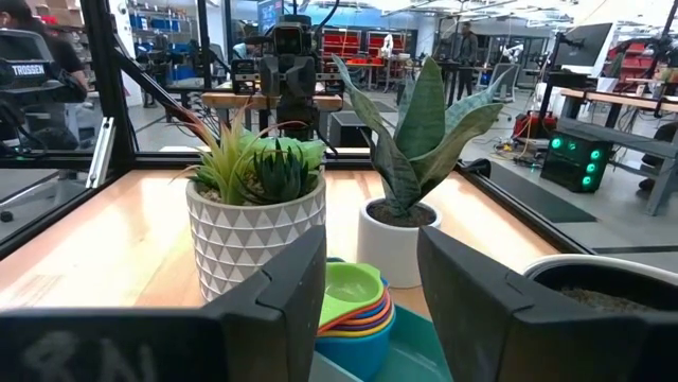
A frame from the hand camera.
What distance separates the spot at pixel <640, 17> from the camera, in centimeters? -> 347.5 cm
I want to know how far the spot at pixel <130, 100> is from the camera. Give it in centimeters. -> 72.3 cm
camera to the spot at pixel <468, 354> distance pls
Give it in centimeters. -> 7.4 cm
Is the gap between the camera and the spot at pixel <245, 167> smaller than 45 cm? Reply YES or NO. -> YES
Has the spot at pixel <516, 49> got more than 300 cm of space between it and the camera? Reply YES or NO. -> YES
